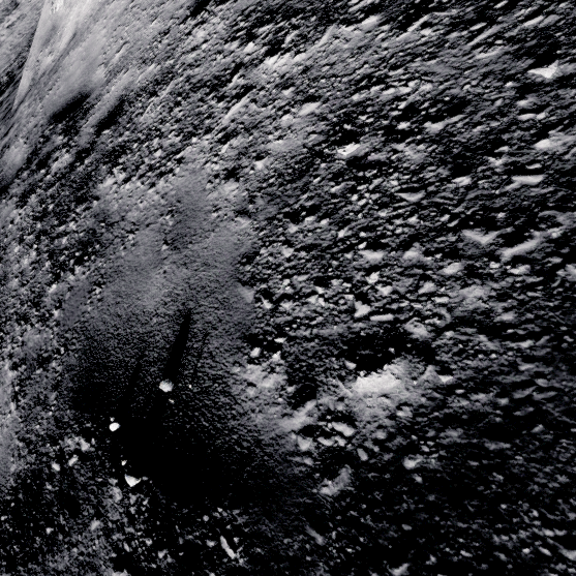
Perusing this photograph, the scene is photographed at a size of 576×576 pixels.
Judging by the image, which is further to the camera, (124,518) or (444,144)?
(124,518)

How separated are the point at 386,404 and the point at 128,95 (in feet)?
10.5

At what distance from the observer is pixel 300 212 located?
4.27 ft

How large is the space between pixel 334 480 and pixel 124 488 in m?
0.89

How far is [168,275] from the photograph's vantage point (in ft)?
5.37

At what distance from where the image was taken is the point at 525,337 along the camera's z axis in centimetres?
78

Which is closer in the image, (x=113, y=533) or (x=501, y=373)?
(x=501, y=373)

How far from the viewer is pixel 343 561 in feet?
2.70

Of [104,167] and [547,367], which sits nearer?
[547,367]

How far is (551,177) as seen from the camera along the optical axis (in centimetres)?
86

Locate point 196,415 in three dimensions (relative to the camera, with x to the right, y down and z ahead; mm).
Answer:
(-333, 463, 1235)

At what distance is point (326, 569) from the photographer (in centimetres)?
84

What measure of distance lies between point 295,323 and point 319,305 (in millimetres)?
104

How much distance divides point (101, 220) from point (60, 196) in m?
1.07

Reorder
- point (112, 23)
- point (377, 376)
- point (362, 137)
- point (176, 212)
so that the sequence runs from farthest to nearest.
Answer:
point (112, 23), point (176, 212), point (362, 137), point (377, 376)

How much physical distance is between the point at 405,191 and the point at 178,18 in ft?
9.40

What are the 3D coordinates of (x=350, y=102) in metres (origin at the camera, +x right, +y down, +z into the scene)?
(0.26, -0.76, 1.33)

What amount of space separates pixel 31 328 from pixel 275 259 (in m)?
2.02

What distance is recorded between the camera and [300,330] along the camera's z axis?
1118 mm

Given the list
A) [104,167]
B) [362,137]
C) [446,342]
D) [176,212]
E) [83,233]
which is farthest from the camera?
[104,167]

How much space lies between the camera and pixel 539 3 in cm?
103

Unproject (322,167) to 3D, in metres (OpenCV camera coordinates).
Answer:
(0.14, -0.49, 1.31)

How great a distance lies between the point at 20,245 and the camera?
10.1ft
